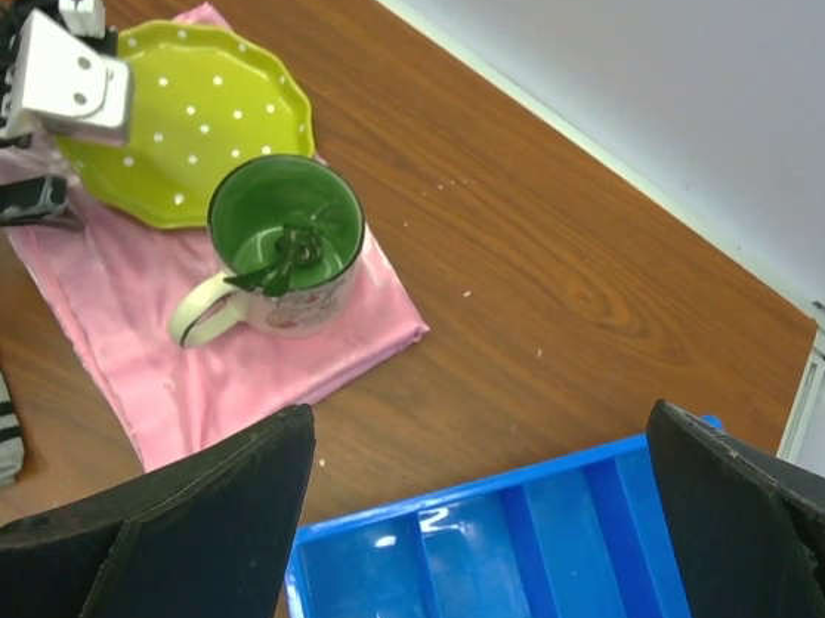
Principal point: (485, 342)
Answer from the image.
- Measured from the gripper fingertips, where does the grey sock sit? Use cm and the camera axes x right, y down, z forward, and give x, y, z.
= [-32.4, 4.7, 24.5]
